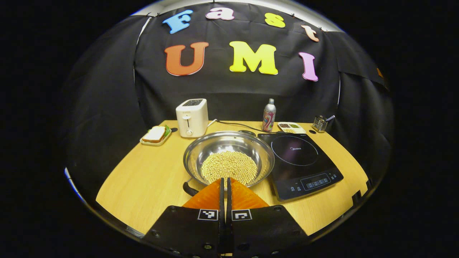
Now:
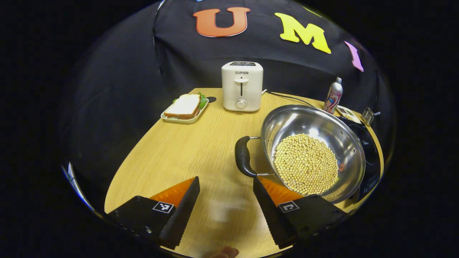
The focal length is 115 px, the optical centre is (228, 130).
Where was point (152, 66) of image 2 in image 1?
[134, 99]
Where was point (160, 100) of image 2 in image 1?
[139, 127]
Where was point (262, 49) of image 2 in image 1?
[215, 84]
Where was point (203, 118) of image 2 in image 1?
[167, 142]
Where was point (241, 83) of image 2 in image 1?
[187, 119]
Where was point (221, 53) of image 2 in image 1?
[183, 90]
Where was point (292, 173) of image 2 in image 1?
[213, 173]
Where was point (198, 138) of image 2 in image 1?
[162, 154]
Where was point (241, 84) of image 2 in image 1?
[187, 119]
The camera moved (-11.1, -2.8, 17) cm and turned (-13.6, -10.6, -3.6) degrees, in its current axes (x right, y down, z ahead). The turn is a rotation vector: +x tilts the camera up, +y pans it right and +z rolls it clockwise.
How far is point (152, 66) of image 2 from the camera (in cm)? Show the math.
In image 1: (134, 99)
Lens distortion: too large to triangulate
Estimated depth ≈ 42.4 cm
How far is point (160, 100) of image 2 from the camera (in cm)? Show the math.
In image 1: (139, 127)
Lens distortion: too large to triangulate
Estimated depth ≈ 56.2 cm
